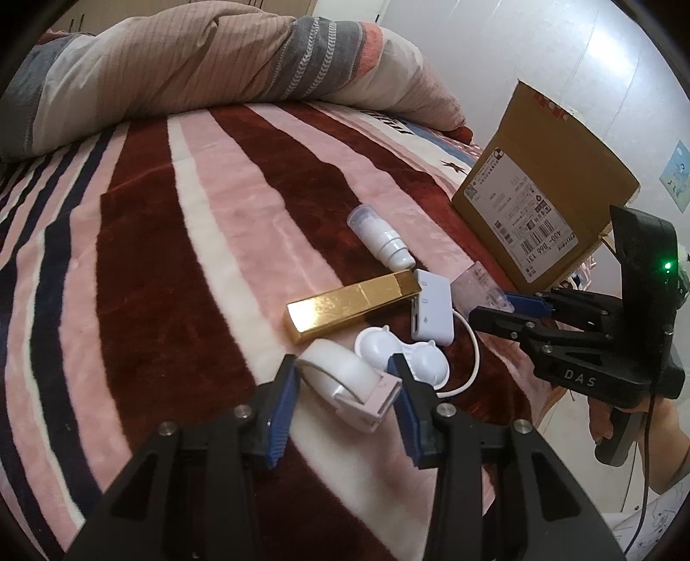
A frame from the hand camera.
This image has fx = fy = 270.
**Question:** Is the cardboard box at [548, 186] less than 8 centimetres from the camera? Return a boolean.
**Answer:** false

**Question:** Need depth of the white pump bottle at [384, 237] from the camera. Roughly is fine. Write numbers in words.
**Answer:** eighteen centimetres

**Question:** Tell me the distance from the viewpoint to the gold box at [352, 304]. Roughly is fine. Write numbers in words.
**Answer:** fifteen centimetres

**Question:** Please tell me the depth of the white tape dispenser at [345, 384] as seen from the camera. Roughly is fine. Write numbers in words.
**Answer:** nine centimetres

